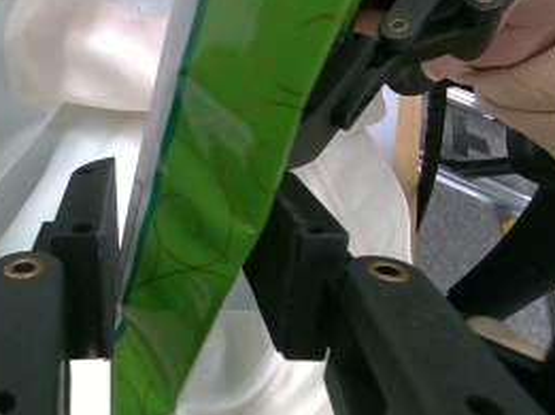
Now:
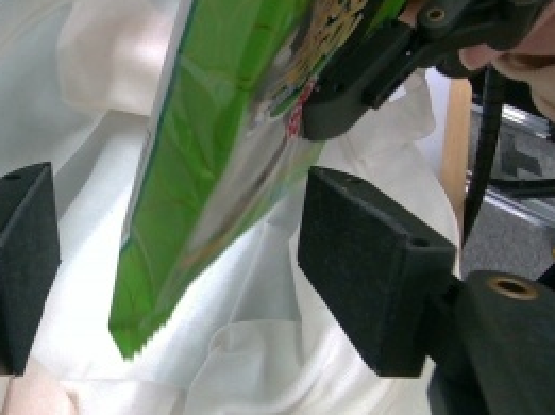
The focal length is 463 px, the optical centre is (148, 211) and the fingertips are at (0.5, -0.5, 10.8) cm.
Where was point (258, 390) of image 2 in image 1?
[219, 382]
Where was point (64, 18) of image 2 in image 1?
[9, 8]
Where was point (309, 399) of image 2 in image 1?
[269, 388]
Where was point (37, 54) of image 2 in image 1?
out of view
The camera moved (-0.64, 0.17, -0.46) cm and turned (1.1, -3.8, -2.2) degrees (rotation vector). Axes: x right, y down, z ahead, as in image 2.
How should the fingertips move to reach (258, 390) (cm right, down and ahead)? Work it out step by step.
In image 1: (219, 382)
Lens distortion: small
Corrected for the turn = (219, 382) rotated by (-1.1, 3.8, 2.2) degrees = (244, 398)
Disparity in x = 244 - 258 = -14 px
Pixels from centre = 244 - 148 = 96 px
Depth = (focal length * move right - pixels from centre * move ahead) / disparity = (463 * (-0.64) - 96 * (-0.46)) / (-14) = (-296.32 - (-44.16)) / (-14) = -252.16 / (-14) = 18.0 cm
Right of the camera = (x - centre x) * depth / focal length = (258 - 148) * 18.0 / 463 = 4.3 cm
Down from the camera = (y - centre y) * depth / focal length = (390 - 211) * 18.0 / 463 = 7.0 cm
Offset = (right, down, depth) - fingertips = (4.3, 7.0, 18.0) - (0.5, -0.5, 10.8) = (3.8, 7.5, 7.2) cm
Would the fingertips close on that exact spot? no
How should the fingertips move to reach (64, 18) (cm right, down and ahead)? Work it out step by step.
In image 1: (9, 8)
Lens distortion: small
Corrected for the turn = (9, 8) rotated by (-1.1, 3.8, 2.2) degrees = (50, 17)
Disparity in x = 50 - 64 = -14 px
Pixels from centre = 50 - 148 = -98 px
Depth = (focal length * move right - pixels from centre * move ahead) / disparity = (463 * (-0.64) - (-98) * (-0.46)) / (-14) = (-296.32 - 45.08) / (-14) = -341.4 / (-14) = 24.4 cm
Right of the camera = (x - centre x) * depth / focal length = (64 - 148) * 24.4 / 463 = -4.4 cm
Down from the camera = (y - centre y) * depth / focal length = (18 - 211) * 24.4 / 463 = -10.2 cm
Offset = (right, down, depth) - fingertips = (-4.4, -10.2, 24.4) - (0.5, -0.5, 10.8) = (-4.9, -9.7, 13.6) cm
Would the fingertips close on that exact spot? no
